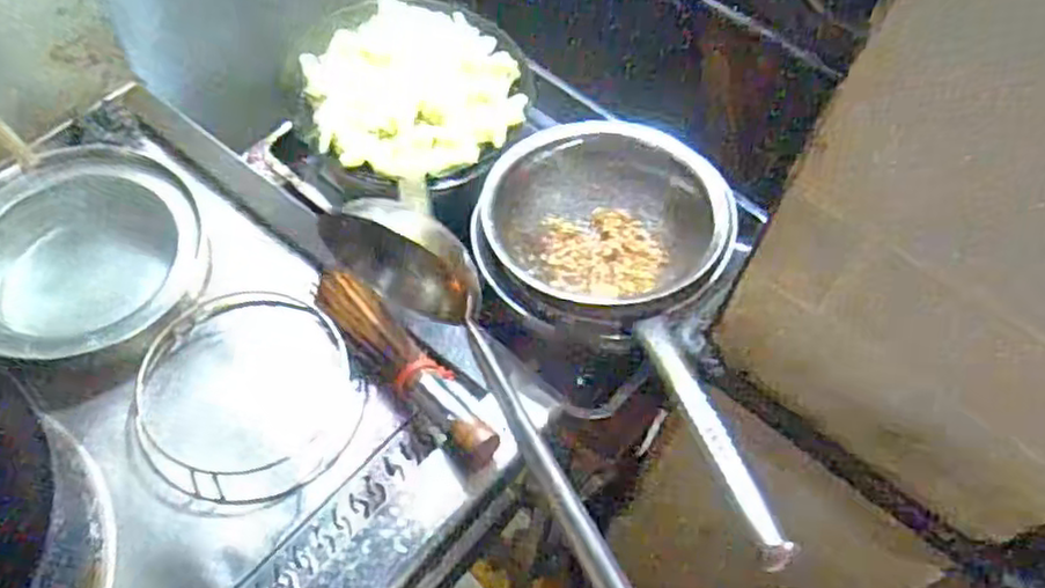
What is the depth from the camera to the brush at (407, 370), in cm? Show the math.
Edge pixels: (322, 272), (492, 460)
True size across the line of sight ≈ 26.6 cm
Size in pixels = √((492 − 322)² + (460 − 272)²) = 253 px
Focal length ≈ 790 px
Depth = focal length × true size / size in pixels = 790 × 26.6 / 253 = 83.1 cm
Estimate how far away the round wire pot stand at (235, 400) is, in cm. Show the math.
Edge pixels: (133, 400), (368, 400)
True size across the line of sight ≈ 25.8 cm
Size in pixels = 368 − 133 = 235 px
Depth = focal length × true size / size in pixels = 790 × 25.8 / 235 = 86.7 cm
